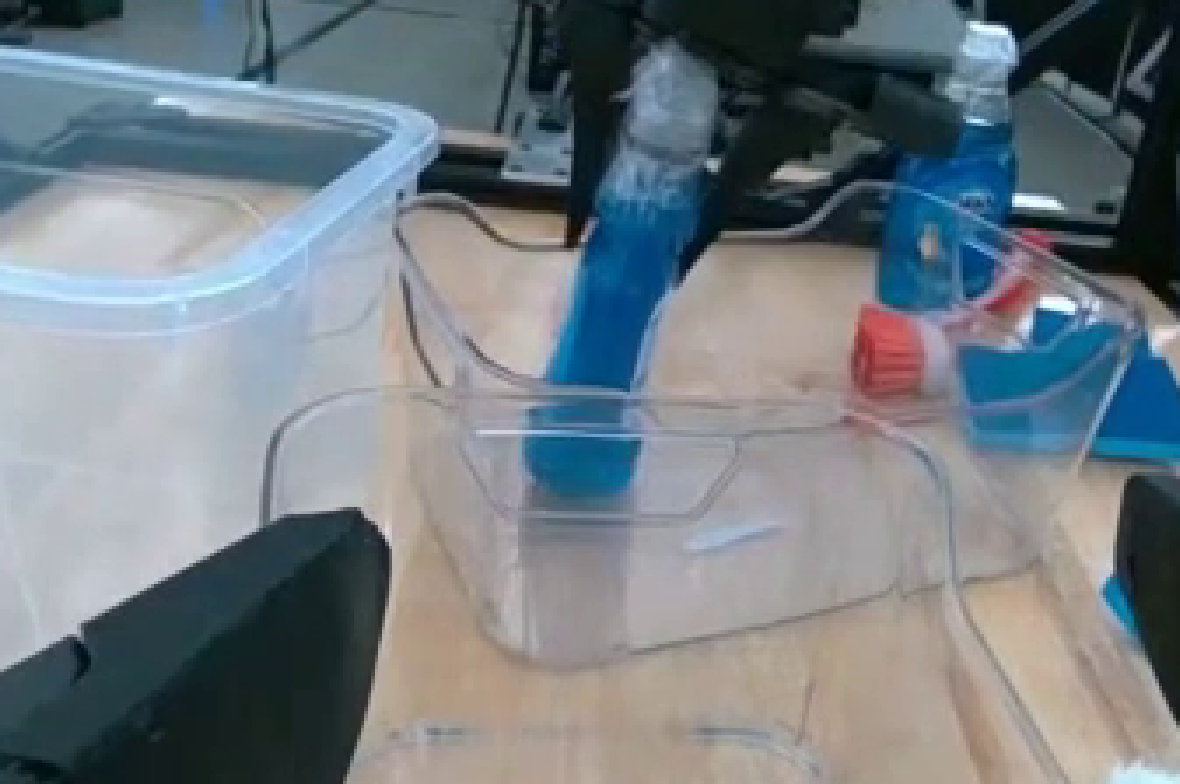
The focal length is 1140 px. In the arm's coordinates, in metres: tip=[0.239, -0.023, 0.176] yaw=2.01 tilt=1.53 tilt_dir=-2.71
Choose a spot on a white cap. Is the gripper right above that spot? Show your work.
White cap: at (667, 110)
Going straight down, the gripper lands: below the image
Gap right in the image ~ -0.001 m
Gap up in the image ~ 0.248 m
Image right, in the arm's axes = (cos(yaw), sin(yaw)) = (cos(2.01), sin(2.01)) = (-0.425, 0.905)
Image up, in the arm's axes = (-sin(yaw), cos(yaw)) = (-0.905, -0.425)
Move = gap right * image right + gap up * image up = -0.001 * (-0.425, 0.905) + 0.248 * (-0.905, -0.425) = (-0.224, -0.106) m
Goal = tip + move = (0.239, -0.023) + (-0.224, -0.106) = (0.015, -0.129) m
Length of the move = sqrt((-0.224)**2 + (-0.106)**2) = 0.248 m
Lined up (within 0.02 m)? 0.248 >= 0.02, so no
